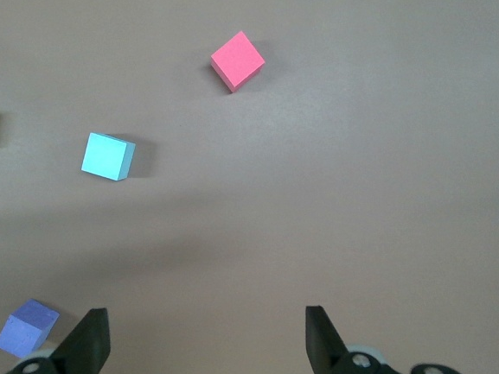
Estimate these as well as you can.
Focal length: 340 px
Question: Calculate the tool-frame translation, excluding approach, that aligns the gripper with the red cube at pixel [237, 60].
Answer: 2.5 cm to the right, then 21.3 cm up

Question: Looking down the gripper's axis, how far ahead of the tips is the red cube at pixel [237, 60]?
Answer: 36.7 cm

